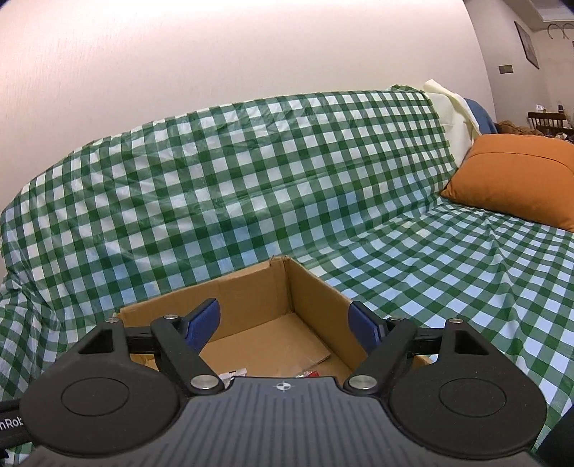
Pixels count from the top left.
Q: Distance from camera to the surface at 364,239 minus distance to the surface at 355,285: what is it? (Unit: millimetres)
A: ~150mm
Q: What's the camera depth reading for the surface at 108,73? (Unit: millimetres)
A: ~548mm
Q: Please report the distance between the lens and the surface at 127,202. (Unit: millimetres)
A: ~527mm
Q: At what distance from the camera does the surface at 502,274 appear? (Unit: millimetres)
A: ~389mm
Q: Depth reading at the surface at 467,239? (Unit: millimetres)
A: ~550mm
Q: Give the 3D distance separating the surface at 502,274 and the surface at 364,239. (Unit: millimetres)
A: ~359mm
Q: how far is it the surface at 221,361 to the surface at 127,202
(Unit: millimetres)
A: ~410mm
